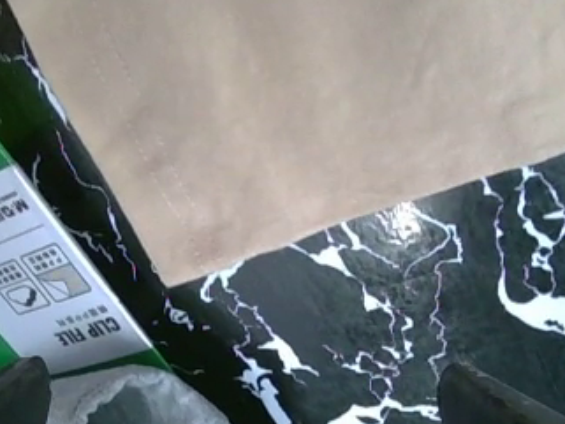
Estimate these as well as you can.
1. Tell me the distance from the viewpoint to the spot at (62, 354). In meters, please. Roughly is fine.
0.22m
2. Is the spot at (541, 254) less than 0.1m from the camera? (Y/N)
N
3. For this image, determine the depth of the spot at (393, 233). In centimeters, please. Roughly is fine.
20cm
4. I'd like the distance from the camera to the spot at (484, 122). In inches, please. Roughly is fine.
7in
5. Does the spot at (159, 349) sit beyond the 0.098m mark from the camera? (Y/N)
Y
